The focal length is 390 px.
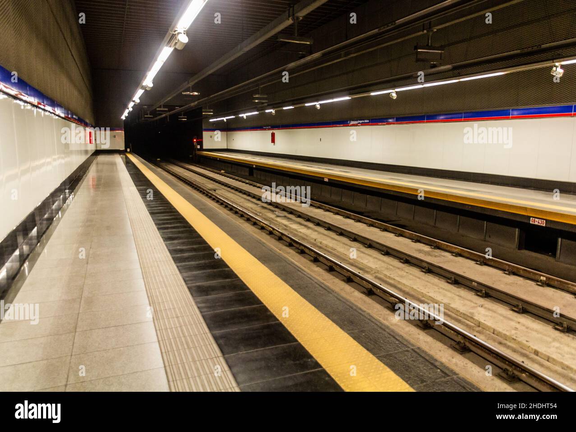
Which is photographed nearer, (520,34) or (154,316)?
(154,316)

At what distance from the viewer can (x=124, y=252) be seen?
661 cm

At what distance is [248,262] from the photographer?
655 centimetres

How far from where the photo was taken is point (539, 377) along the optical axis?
3717mm

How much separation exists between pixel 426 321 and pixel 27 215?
597 centimetres

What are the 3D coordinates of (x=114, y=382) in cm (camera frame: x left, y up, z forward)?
(133, -128, 301)

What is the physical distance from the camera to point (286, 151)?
24.5 metres

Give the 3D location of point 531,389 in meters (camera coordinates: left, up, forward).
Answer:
(-2.29, -1.63, 3.72)

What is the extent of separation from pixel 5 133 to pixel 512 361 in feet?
19.9

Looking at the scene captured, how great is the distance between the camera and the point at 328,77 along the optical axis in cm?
1820

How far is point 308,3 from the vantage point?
315 inches

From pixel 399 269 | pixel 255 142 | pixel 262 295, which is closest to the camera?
pixel 262 295

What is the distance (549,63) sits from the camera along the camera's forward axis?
7.58 meters

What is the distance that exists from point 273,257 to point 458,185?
6.45m

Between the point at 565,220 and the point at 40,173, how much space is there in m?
9.45

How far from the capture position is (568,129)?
909 centimetres

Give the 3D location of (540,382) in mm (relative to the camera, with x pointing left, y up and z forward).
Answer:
(-2377, -1564, 3713)

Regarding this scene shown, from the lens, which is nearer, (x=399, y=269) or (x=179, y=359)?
(x=179, y=359)

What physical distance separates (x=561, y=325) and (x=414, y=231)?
214 inches

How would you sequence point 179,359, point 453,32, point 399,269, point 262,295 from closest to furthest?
point 179,359 → point 262,295 → point 399,269 → point 453,32

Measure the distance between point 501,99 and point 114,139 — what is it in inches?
1333

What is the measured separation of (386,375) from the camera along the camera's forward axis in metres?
3.39

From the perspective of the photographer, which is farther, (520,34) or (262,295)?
(520,34)
